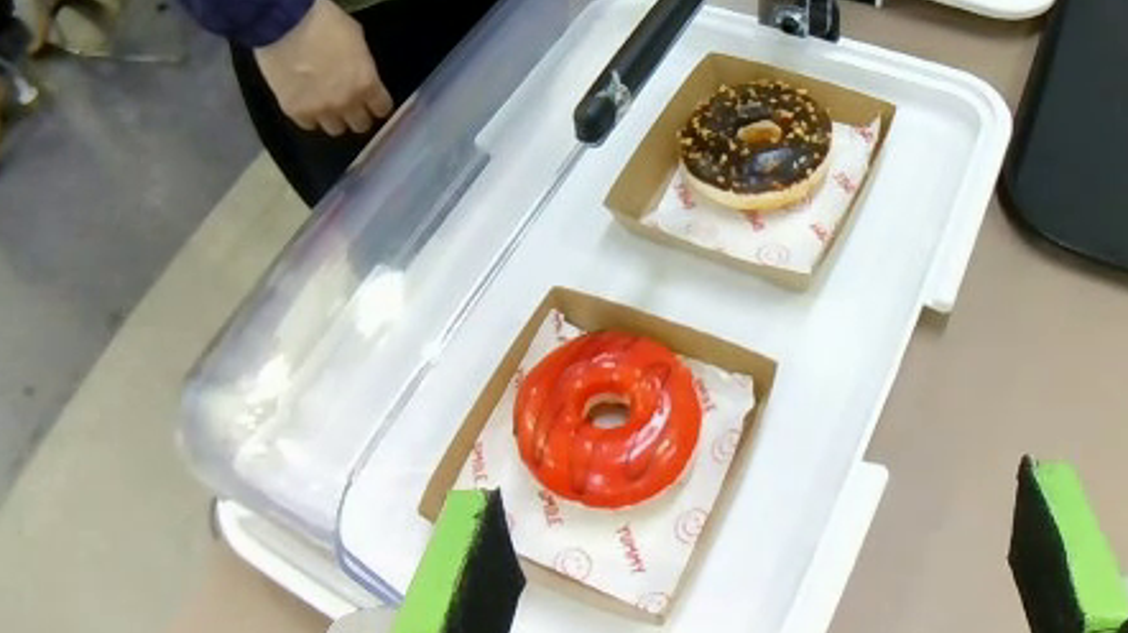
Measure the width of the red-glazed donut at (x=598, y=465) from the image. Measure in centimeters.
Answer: 8.9 centimeters
